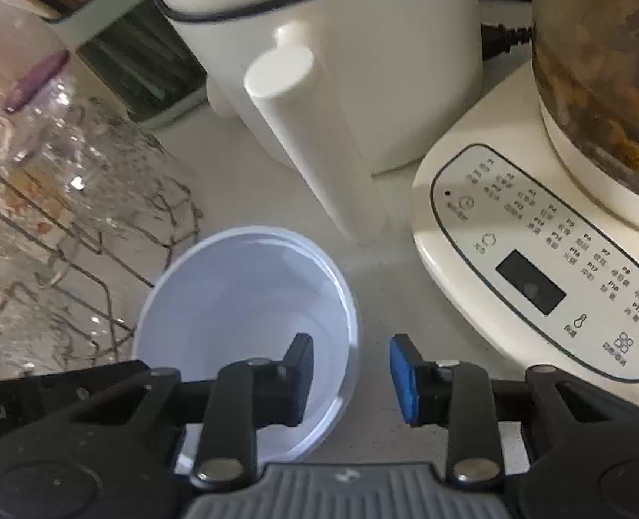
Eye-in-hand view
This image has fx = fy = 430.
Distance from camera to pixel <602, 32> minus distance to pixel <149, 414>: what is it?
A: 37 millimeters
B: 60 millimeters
A
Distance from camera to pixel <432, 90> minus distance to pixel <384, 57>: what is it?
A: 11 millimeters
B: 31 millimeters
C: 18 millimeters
B
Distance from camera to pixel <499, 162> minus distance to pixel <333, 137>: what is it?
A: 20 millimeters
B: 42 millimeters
B
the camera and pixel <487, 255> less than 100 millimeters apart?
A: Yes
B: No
B
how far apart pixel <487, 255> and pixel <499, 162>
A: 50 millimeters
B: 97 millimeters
A
